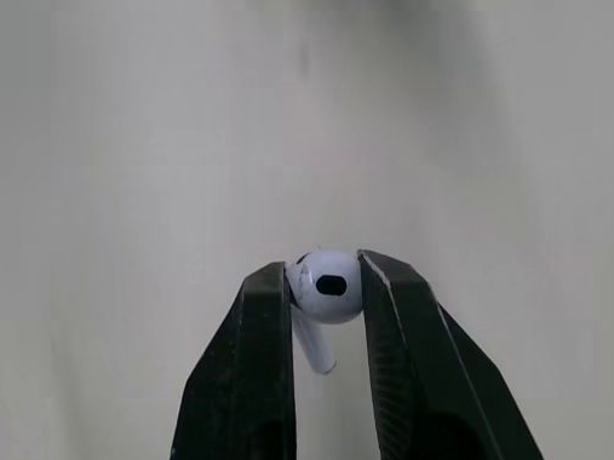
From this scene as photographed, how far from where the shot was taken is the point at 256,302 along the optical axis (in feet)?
0.253

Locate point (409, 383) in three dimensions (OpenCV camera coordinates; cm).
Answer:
(1.4, 2.1, 6.5)

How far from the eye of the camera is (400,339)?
6.9 cm

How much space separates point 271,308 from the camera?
7.5 cm

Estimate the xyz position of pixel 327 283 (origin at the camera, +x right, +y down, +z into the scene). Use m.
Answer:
(0.004, 0.011, 0.094)

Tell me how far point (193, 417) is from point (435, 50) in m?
0.201

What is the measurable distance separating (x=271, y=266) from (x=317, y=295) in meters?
0.011

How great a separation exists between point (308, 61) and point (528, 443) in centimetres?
18.2

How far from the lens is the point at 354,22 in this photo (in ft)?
0.701

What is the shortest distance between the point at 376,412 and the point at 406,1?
0.195 metres

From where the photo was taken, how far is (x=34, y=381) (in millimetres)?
181

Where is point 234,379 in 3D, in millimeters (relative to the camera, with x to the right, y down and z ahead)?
(-10, 20, 65)

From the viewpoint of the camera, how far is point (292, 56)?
0.208 metres

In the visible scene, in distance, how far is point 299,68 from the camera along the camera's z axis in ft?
0.682

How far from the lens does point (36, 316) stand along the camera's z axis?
7.25 inches

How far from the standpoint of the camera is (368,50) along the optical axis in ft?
0.697

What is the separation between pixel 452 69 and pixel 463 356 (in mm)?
179

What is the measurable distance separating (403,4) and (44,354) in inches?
8.53
